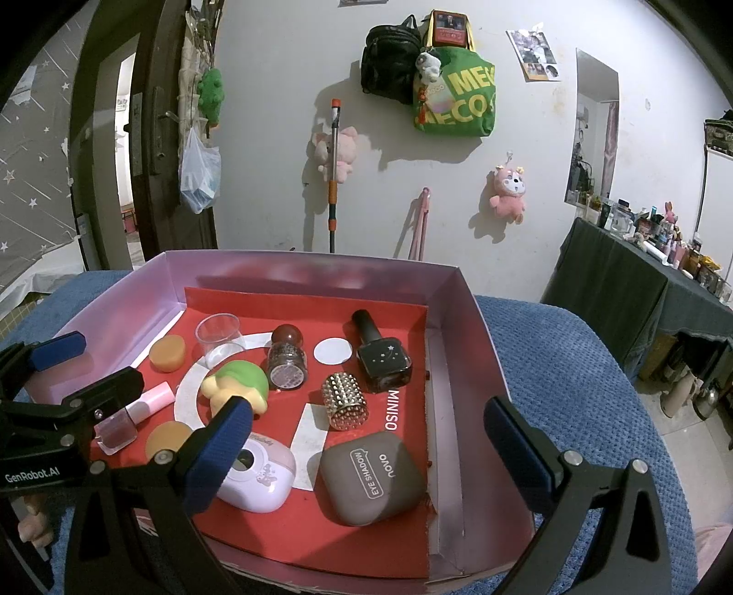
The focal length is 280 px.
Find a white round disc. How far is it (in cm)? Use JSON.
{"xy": [332, 352], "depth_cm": 23.3}
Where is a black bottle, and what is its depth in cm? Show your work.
Pixel: (385, 362)
Opposite edges: (357, 355), (400, 341)
Apparent size = √((400 - 357)² + (355 - 341)²) = 45 px
Actual size ≈ 3.4 cm
Depth = focal length × actual size / apparent size = 280 × 3.4 / 45 = 21.2 cm
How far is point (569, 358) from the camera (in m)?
0.241
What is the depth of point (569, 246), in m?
1.099
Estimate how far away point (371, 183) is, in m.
1.131
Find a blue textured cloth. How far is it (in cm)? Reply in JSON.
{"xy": [568, 387], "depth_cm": 20.6}
